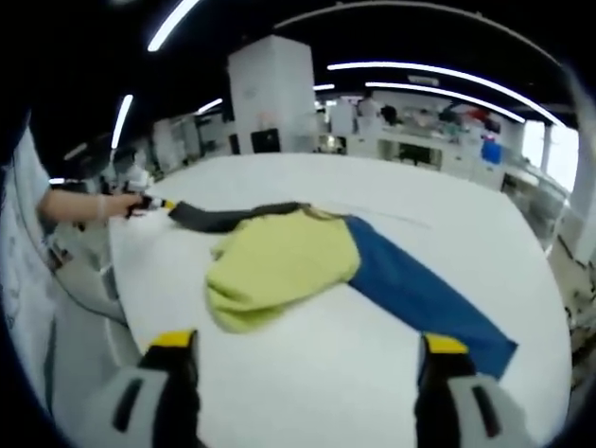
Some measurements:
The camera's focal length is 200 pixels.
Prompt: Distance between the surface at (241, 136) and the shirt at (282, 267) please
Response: 3.28 meters

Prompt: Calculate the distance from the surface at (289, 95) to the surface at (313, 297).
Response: 3.11 meters

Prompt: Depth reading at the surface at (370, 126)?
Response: 2.16 meters

